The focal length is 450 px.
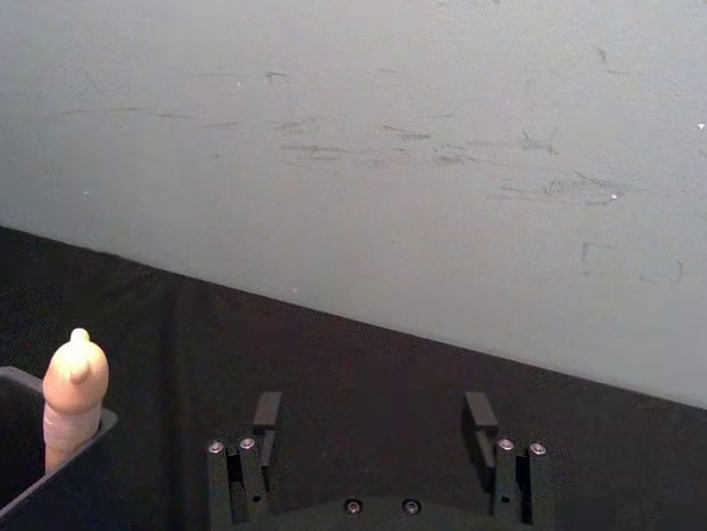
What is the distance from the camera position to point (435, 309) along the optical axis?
406 millimetres

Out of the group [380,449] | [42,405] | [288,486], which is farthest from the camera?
[380,449]

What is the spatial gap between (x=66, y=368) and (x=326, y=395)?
0.791ft

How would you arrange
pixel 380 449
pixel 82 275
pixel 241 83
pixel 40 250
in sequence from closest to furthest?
pixel 380 449 < pixel 241 83 < pixel 82 275 < pixel 40 250

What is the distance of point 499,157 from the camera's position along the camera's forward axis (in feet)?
1.091

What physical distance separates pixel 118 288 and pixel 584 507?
0.458m

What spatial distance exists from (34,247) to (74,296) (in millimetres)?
159

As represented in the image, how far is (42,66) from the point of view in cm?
47.9

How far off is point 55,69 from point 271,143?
273 millimetres

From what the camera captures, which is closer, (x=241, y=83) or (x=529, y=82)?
(x=529, y=82)

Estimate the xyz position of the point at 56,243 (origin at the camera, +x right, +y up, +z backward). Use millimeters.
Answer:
(-381, 28, -568)

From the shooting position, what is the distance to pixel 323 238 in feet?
1.392

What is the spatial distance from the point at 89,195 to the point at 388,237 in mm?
378

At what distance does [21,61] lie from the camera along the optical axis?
0.489 metres

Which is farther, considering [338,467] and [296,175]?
[296,175]

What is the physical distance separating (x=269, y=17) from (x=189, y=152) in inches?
6.22

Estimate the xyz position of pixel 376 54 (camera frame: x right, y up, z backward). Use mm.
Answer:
(18, 160, -337)

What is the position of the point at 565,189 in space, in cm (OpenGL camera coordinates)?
(15.4, 5.5, -32.3)

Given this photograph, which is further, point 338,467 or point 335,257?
point 335,257

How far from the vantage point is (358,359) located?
383mm

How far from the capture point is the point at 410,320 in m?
0.421

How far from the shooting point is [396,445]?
1.025 feet

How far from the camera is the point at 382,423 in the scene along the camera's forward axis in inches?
12.88
